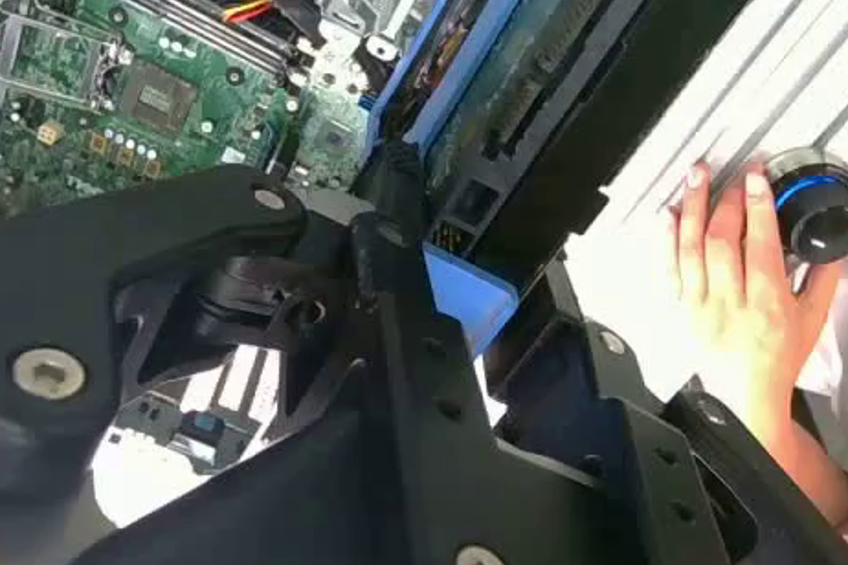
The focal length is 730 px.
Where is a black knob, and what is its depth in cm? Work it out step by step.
Location: (815, 206)
Edge pixels: (805, 147), (831, 263)
Size in the image = √((831 - 805)² + (263 - 147)²) = 119 px
True size ≈ 7.8 cm
Depth = focal length · true size / size in the image = 730 · 7.8 / 119 = 47.8 cm
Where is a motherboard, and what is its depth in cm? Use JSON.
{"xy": [142, 63], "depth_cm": 44.3}
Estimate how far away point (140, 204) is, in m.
0.092
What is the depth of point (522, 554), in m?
0.068
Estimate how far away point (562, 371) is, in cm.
12.2
